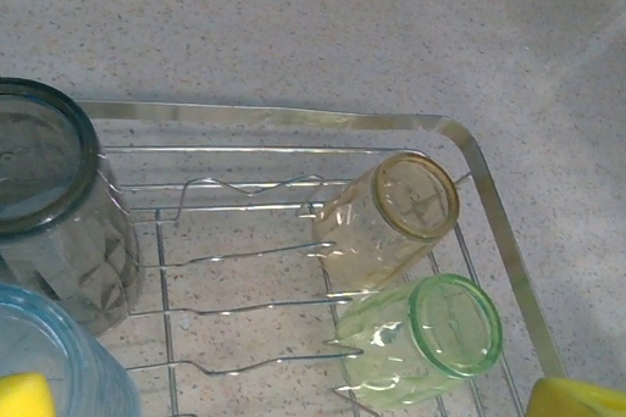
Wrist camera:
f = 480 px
Suppose a hand passes sideways just in front of the lens, blocking the green cup at <433, 333> earlier than the grey cup at <6, 181>. From which side, right or left, did it enter? right
If this photo is mirrored horizontally, which side of the amber cup at <397, 217> will the grey cup at <6, 181> be on, left or right? right
Suppose someone nudged the amber cup at <397, 217> closer to the gripper. In the camera's view, would it shift right or left? left
To get the green cup at <433, 333> more centred, should the arm rotate the camera a bit left? no
